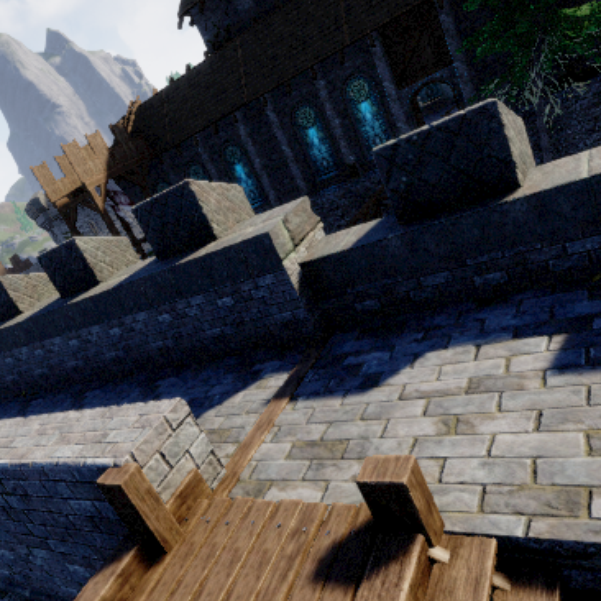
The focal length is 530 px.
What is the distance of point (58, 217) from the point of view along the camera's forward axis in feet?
194

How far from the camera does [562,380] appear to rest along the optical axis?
4.71 meters

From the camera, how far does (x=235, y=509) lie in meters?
4.46

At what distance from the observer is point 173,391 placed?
7.93 meters

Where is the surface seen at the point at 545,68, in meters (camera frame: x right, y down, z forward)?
(9.13, -8.78, 22.83)

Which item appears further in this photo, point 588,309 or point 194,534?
point 588,309

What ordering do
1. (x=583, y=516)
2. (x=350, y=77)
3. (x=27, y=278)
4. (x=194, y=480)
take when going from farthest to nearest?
(x=350, y=77) > (x=27, y=278) > (x=194, y=480) > (x=583, y=516)

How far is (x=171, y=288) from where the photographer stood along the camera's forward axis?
315 inches

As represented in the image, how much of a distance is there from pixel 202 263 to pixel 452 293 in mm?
3342

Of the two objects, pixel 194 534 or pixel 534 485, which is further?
pixel 194 534

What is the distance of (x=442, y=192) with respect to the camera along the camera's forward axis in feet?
21.3

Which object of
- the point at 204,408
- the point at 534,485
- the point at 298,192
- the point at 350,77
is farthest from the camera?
the point at 298,192

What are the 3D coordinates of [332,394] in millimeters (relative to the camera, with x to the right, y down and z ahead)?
(327, 1072, 5945)

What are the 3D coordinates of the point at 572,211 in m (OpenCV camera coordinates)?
(2.64, -0.86, 5.84)

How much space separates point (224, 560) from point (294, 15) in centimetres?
2856

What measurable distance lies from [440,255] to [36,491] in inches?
209

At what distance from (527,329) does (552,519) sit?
248 cm

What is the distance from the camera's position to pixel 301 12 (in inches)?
1078

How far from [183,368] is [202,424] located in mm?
2271

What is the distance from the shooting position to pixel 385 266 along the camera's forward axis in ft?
22.5

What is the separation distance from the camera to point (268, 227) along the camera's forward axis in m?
7.07

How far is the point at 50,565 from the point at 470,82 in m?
24.9

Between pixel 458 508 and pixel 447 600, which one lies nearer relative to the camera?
pixel 447 600
